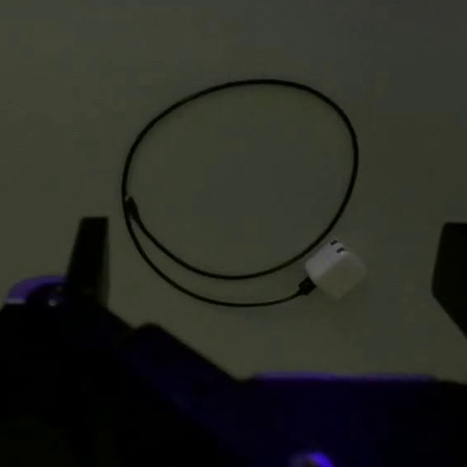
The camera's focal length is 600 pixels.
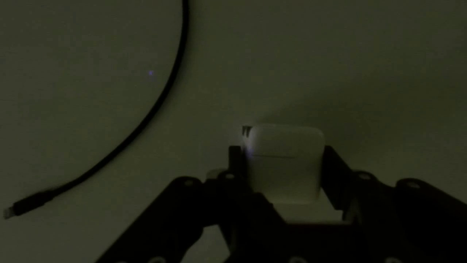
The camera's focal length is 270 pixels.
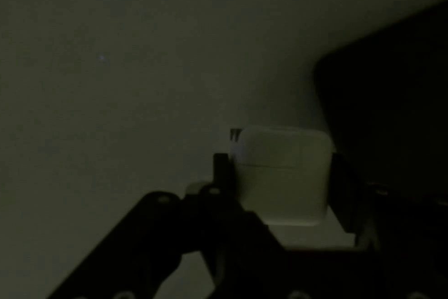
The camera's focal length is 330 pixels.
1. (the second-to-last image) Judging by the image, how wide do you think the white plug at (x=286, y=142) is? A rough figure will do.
A gripper closing on the white plug at (x=286, y=142) needs an opening of about 4 cm.
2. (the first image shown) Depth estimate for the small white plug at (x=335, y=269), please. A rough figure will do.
From where the picture was taken, the small white plug at (x=335, y=269) is about 58 cm away.
